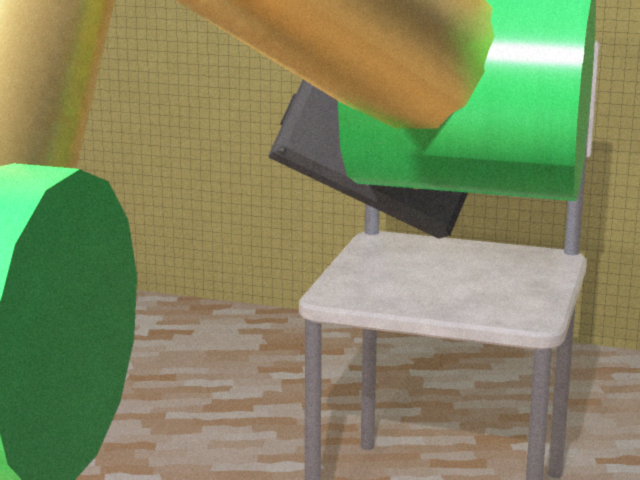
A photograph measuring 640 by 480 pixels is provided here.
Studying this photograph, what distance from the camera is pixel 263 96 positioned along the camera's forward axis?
3.157 m

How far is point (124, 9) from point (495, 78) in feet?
9.263

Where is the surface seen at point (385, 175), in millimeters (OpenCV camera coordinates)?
(26, -26, 509)

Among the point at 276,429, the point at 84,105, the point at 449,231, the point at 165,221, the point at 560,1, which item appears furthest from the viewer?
the point at 165,221

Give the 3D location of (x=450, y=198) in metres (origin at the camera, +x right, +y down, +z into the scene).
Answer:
(0.066, -0.021, 0.651)

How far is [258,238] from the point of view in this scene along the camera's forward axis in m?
3.282

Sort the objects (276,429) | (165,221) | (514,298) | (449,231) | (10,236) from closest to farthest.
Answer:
1. (10,236)
2. (449,231)
3. (514,298)
4. (276,429)
5. (165,221)

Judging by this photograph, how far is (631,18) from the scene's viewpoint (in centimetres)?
284.3

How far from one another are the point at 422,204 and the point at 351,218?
8.338 feet

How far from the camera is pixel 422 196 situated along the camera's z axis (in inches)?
25.53

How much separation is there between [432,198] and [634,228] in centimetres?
243.4

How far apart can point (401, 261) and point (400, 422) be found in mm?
534

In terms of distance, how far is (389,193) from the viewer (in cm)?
64.5

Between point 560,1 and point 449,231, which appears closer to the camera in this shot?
point 560,1

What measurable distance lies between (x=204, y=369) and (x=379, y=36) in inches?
100.67

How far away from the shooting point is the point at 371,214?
243.3cm

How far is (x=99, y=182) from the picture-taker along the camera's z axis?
1.103ft

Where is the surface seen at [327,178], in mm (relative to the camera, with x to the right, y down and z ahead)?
(4, -31, 643)

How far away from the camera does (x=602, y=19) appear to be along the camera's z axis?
2862mm

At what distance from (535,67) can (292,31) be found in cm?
9.6

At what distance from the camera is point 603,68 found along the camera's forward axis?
9.497 ft

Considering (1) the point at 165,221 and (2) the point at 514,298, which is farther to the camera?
(1) the point at 165,221
